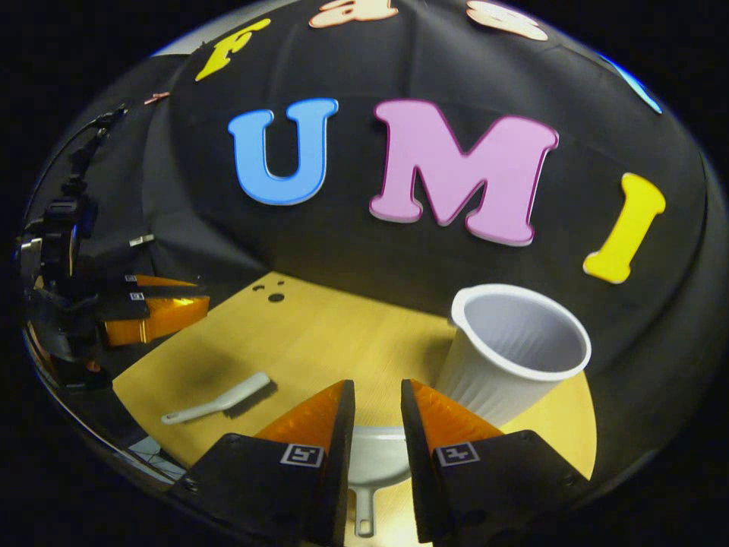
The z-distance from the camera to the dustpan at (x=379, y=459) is 27cm.
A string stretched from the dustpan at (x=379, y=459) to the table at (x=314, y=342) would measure 34cm.
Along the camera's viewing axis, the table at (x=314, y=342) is 55cm out.
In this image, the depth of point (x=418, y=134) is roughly 38cm.
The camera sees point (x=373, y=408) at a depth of 37cm.
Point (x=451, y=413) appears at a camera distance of 10cm.
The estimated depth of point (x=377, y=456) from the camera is 27cm.
